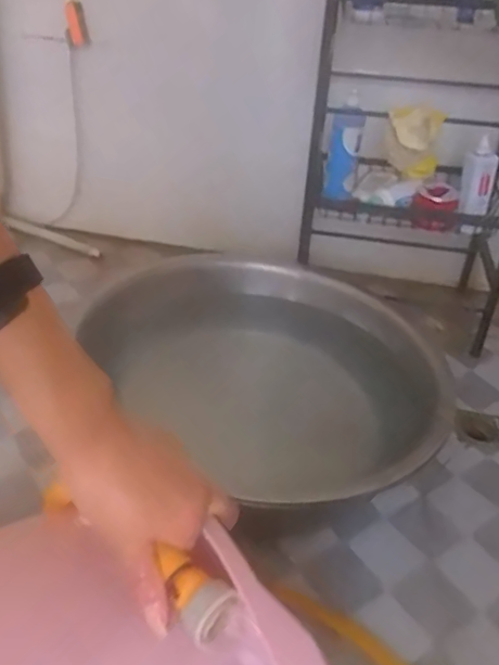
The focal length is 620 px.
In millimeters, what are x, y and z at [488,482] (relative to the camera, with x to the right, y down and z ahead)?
(479, 297, 1294)

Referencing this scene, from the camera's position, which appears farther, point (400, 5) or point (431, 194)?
point (431, 194)

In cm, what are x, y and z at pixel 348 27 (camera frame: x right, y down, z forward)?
(23.2, -71.1, 139.4)

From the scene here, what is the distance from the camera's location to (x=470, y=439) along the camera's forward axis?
136.2cm

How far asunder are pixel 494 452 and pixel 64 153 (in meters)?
1.349

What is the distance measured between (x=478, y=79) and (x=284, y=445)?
37.45 inches

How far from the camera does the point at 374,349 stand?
4.384 feet

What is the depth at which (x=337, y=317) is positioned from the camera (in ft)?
4.580

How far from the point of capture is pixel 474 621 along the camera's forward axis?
1.020 metres

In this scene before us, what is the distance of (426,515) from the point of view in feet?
3.860

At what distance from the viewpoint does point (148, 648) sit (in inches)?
14.35

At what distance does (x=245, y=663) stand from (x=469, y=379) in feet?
4.222

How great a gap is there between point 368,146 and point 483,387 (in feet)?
2.041

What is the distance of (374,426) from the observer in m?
1.287

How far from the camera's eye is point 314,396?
4.566 feet

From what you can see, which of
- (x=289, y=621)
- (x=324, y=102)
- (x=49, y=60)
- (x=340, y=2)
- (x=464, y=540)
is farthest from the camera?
(x=49, y=60)

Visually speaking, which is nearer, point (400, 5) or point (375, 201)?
point (400, 5)

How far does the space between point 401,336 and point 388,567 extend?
45.3 cm

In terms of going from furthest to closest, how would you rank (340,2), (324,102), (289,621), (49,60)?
(49,60), (324,102), (340,2), (289,621)

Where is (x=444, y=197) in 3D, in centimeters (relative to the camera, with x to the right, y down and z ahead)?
(44.2, -30.8, 140.1)

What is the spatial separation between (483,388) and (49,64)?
1.383 metres

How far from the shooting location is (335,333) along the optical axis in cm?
139.2

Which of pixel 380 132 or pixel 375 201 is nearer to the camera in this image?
pixel 380 132
